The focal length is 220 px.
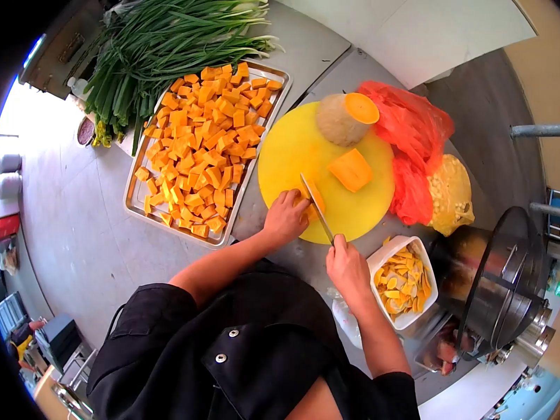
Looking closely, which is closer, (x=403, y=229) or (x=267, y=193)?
(x=267, y=193)

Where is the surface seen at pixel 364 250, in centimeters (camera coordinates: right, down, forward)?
(27.2, 13.2, 65.2)

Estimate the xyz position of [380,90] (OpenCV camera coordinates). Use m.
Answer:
(0.311, -0.400, 0.572)

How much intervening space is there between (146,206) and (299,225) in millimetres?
469

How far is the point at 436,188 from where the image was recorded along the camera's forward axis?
1.950 feet

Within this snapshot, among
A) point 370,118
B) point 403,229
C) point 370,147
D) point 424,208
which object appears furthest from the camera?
point 403,229

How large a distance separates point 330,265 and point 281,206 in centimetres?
17.9

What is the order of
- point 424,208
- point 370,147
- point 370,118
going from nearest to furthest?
point 370,118 → point 424,208 → point 370,147

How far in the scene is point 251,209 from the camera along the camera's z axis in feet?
2.045

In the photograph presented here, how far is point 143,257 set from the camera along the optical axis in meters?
1.313

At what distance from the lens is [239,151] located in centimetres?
55.1

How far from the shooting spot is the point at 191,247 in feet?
4.436

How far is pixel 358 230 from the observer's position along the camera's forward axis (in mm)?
602

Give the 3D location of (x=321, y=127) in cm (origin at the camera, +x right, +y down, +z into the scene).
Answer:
(10.6, -22.4, 54.8)

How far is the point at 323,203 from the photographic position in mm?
573

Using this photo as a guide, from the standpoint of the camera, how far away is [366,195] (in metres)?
0.581

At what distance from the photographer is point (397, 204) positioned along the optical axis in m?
0.614

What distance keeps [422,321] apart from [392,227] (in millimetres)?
595

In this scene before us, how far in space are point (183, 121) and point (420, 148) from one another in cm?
69.9

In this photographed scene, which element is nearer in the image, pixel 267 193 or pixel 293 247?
pixel 267 193

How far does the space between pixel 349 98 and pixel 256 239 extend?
0.408 meters

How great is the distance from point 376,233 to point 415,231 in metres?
0.187
